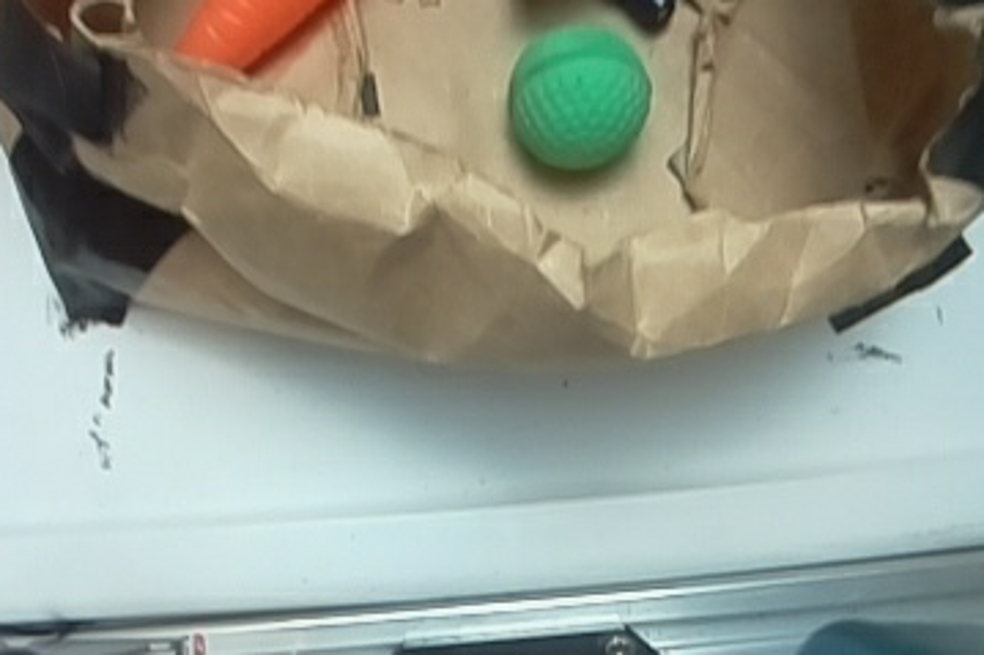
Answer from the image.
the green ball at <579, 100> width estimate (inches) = 1.5
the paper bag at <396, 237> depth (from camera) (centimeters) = 16.8
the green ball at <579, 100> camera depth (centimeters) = 24.3
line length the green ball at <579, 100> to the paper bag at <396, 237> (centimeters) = 10.2
